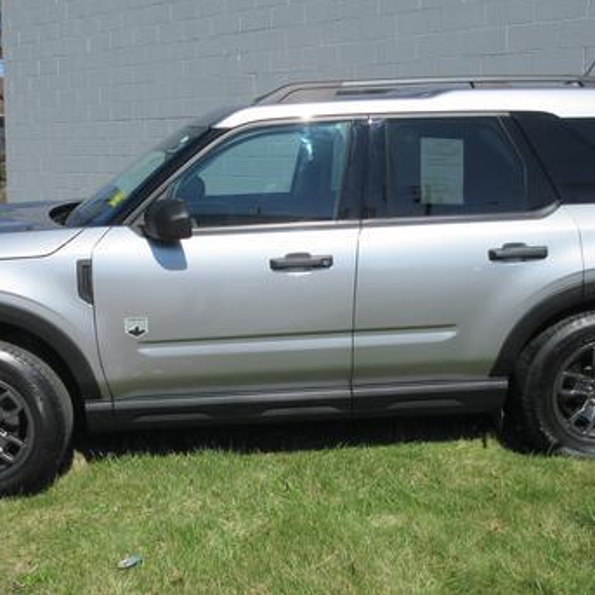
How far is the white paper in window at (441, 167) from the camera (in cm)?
434.0
